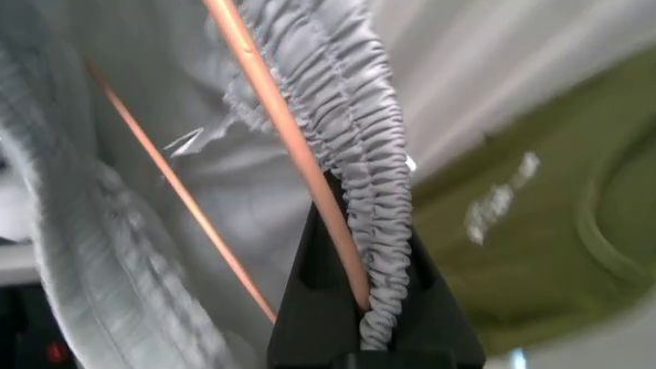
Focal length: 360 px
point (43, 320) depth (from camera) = 64.4 cm
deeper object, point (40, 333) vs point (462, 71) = point (462, 71)
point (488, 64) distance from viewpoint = 108.7 cm
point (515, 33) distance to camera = 100.2 cm
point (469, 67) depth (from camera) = 114.0 cm
